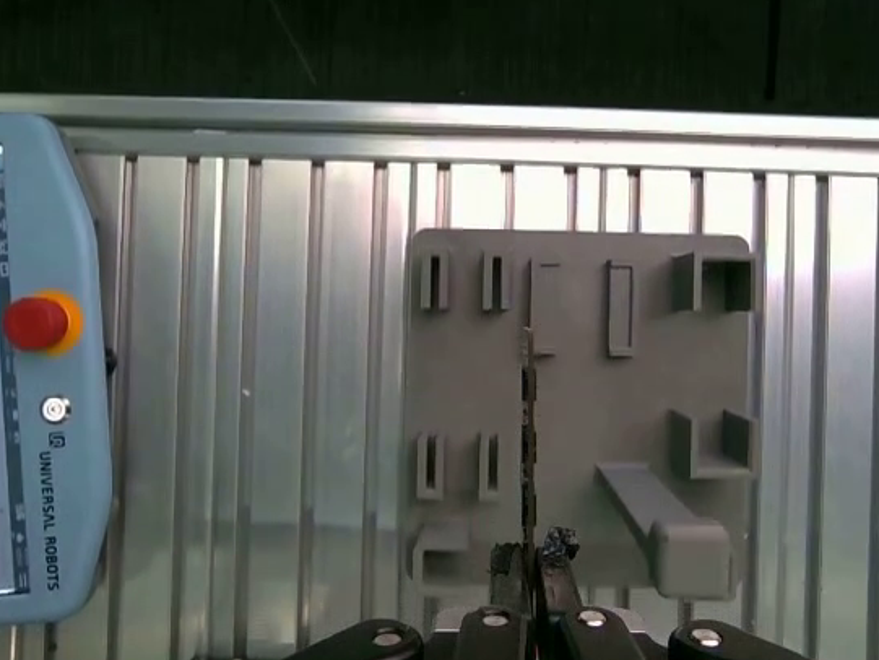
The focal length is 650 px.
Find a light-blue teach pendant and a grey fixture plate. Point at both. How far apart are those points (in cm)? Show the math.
Light-blue teach pendant: at (28, 390), depth: about 36.5 cm
Grey fixture plate: at (579, 390), depth: about 39.4 cm
Difference across the image: about 31.9 cm
Depth difference = 39.4 - 36.5 = 2.9 cm
Straight-line distance = sqrt(difference across the image^2 + depth difference^2) = sqrt(31.9^2 + 2.9^2) = 32.0 cm
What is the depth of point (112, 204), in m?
0.399
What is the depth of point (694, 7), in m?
1.219
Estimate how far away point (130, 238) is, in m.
0.404
